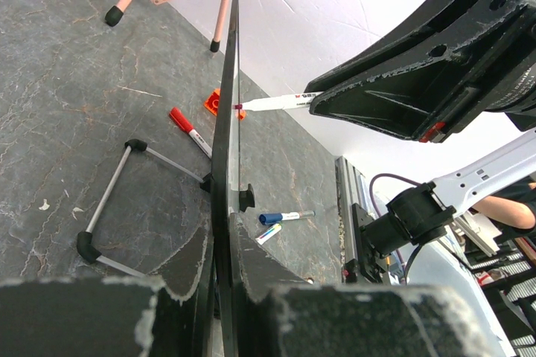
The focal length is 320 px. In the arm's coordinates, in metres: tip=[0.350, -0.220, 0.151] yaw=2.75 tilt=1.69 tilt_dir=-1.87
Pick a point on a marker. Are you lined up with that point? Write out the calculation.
Marker: at (291, 100)
Spot straight below the gripper: (110, 329)
Gap right in the picture ≈ 0.035 m
Gap up in the picture ≈ 0.106 m
Picture right, in the arm's axes = (cos(yaw), sin(yaw)) = (cos(2.75), sin(2.75)) = (-0.924, 0.382)
Picture up, in the arm's axes = (-sin(yaw), cos(yaw)) = (-0.382, -0.924)
Move = gap right × picture right + gap up × picture up = 0.035 × (-0.924, 0.382) + 0.106 × (-0.382, -0.924) = (-0.073, -0.085) m
New position = tip + move = (0.350, -0.220) + (-0.073, -0.085) = (0.277, -0.305) m
Length of the move = √((-0.073)² + (-0.085)²) = 0.112 m
Lined up (within 0.02 m)? 0.112 ≥ 0.02, so no
